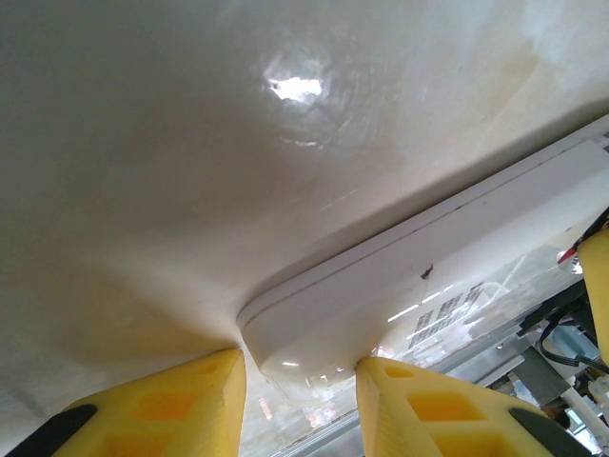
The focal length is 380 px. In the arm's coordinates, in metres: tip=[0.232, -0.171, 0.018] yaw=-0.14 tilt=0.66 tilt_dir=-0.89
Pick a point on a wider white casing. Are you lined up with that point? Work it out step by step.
Wider white casing: at (428, 273)
Going straight down, the gripper lands at: (301, 368)
Offset right in the picture ≈ 0.027 m
Offset up in the picture ≈ 0.029 m
Picture right, in the arm's axes = (cos(yaw), sin(yaw)) = (cos(-0.14), sin(-0.14)) = (0.990, -0.140)
Picture up, in the arm's axes = (-sin(yaw), cos(yaw)) = (0.140, 0.990)
Move = offset right · picture right + offset up · picture up = 0.027 · (0.990, -0.140) + 0.029 · (0.140, 0.990) = (0.031, 0.025) m
New position = tip + move = (0.232, -0.171) + (0.031, 0.025) = (0.263, -0.146) m
Length of the move = √(0.031² + 0.025²) = 0.040 m
Lined up (within 0.02 m)? 0.040 ≥ 0.02, so no
